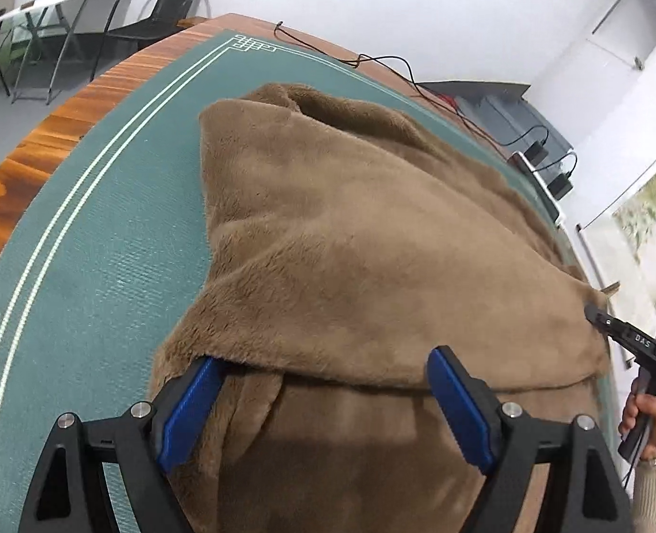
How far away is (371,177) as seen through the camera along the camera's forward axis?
169mm

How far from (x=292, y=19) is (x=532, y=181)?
5.412ft

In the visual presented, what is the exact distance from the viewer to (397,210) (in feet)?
0.525

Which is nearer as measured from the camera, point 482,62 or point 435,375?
point 435,375

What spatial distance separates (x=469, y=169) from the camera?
13.01 inches

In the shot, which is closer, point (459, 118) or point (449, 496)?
point (449, 496)

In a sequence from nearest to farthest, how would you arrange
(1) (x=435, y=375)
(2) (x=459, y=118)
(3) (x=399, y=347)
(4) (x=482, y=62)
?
(1) (x=435, y=375) → (3) (x=399, y=347) → (2) (x=459, y=118) → (4) (x=482, y=62)

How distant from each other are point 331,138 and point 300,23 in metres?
1.850

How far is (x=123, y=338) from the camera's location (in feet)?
0.347

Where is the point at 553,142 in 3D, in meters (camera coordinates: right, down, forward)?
(1.500, -0.829, 1.380)

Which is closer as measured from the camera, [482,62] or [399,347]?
[399,347]

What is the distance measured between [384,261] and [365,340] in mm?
39

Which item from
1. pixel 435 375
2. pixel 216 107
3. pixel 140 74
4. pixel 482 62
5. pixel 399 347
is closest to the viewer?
pixel 435 375

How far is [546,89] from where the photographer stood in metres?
1.426

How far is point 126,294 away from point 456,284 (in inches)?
6.98

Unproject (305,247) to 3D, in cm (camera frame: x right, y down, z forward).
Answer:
(-1.0, -0.8, 12.2)

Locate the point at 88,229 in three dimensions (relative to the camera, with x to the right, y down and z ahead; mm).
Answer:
(-133, -21, 122)

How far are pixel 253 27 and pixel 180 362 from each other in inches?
23.59

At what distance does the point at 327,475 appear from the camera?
0.104 meters

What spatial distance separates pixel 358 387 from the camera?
13.0 cm

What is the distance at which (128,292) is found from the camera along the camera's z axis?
4.63 inches

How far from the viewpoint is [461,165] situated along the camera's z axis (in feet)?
1.063

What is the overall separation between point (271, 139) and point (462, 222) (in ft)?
0.463
